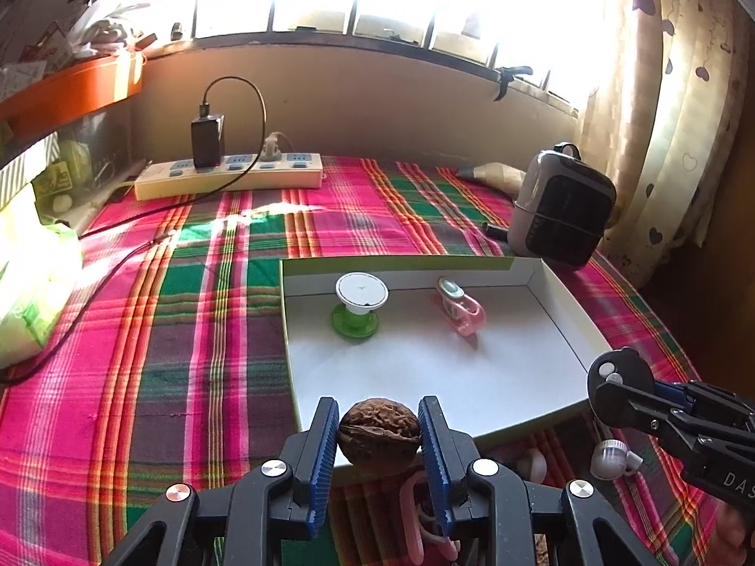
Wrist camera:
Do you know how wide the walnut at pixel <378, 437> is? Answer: That'd be about 2.9 centimeters.
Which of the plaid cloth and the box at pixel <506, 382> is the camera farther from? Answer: The box is further away.
